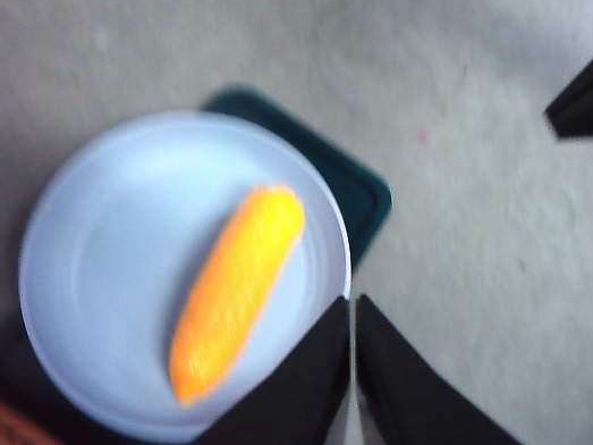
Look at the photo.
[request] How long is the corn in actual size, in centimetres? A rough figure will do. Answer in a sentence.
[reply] Taking its longest dimension, the corn measures about 15 centimeters.
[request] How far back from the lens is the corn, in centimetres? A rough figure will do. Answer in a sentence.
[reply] The corn sits 32 centimeters from the camera.
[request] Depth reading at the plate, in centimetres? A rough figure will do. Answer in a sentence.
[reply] The depth at the plate is 35 centimeters.
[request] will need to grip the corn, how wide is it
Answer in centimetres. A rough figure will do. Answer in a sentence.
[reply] Edge to edge, the corn spans 5 centimeters.
